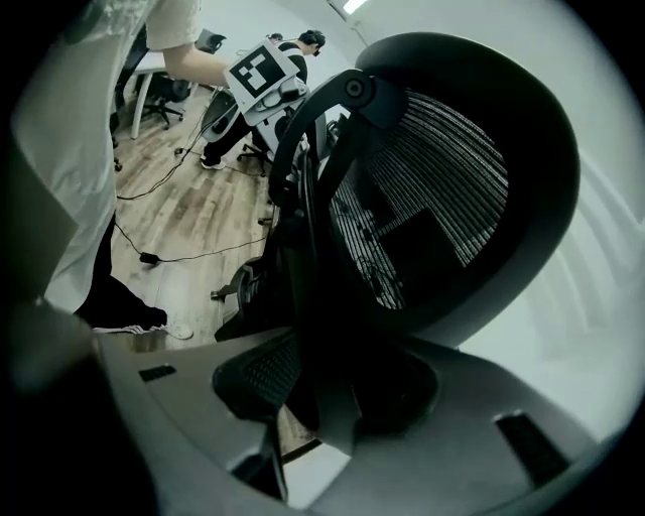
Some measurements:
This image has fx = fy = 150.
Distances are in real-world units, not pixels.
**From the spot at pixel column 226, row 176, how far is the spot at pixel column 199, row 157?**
Approximately 0.42 m

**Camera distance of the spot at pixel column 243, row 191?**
Approximately 1.45 m

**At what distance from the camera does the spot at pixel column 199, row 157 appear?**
Approximately 1.23 m

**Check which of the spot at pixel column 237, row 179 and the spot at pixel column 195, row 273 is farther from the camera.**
The spot at pixel column 237, row 179

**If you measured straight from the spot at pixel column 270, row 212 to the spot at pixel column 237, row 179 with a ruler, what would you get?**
Approximately 0.54 m

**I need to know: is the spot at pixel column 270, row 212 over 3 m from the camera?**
No

